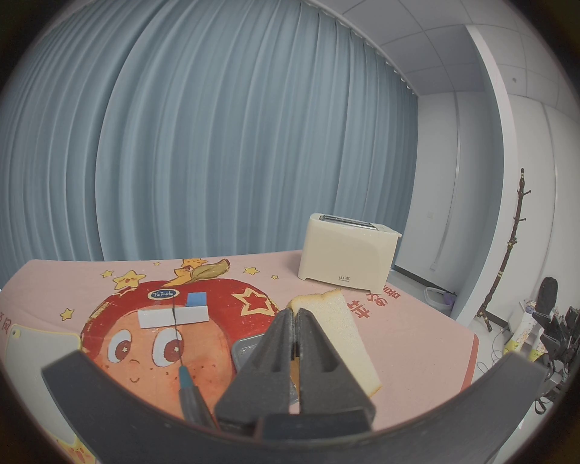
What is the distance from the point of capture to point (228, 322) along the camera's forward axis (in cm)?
22.9

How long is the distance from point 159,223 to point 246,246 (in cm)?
54.1

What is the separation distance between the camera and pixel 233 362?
0.16m

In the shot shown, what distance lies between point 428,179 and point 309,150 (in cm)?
194.3

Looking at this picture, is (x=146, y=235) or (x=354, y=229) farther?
(x=146, y=235)

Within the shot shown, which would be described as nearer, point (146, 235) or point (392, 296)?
point (392, 296)

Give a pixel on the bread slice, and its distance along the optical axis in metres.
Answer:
[344, 338], 0.081 metres

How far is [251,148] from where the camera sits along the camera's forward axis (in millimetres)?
834

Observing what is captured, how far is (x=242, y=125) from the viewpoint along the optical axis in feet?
2.51

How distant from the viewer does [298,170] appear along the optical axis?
103.1 cm

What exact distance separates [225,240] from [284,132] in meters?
0.77

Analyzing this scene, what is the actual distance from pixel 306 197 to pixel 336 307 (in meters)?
1.08

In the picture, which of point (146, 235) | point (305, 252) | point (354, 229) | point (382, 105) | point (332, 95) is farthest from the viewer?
point (382, 105)

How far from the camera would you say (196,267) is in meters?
0.37

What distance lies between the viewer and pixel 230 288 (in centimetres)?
32.0

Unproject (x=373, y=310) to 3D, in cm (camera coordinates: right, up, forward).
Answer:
(18.2, -17.0, 29.4)

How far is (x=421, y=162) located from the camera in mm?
1730

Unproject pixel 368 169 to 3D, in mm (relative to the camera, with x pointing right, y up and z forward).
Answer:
(754, 595, 1340)
